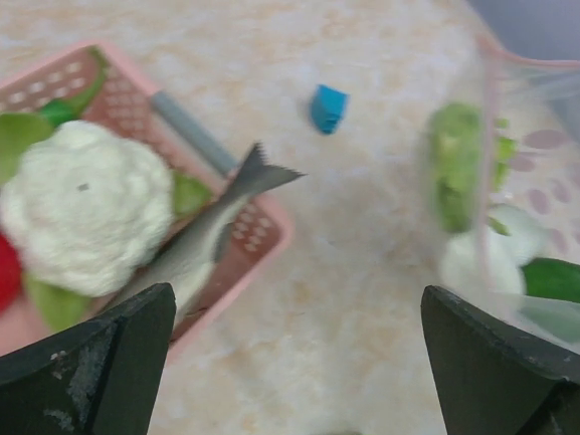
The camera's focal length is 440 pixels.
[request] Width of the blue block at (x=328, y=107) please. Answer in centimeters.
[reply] Approx. 3.7 cm
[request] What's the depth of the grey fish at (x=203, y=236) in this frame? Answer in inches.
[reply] Approx. 11.2 in
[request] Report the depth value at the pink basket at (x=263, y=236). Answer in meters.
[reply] Approx. 0.326 m
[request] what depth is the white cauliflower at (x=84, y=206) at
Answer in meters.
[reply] Approx. 0.265 m
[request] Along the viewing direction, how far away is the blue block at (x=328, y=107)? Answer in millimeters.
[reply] Approx. 417 mm
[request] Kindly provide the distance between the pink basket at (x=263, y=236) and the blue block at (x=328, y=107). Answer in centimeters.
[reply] Approx. 16.3 cm
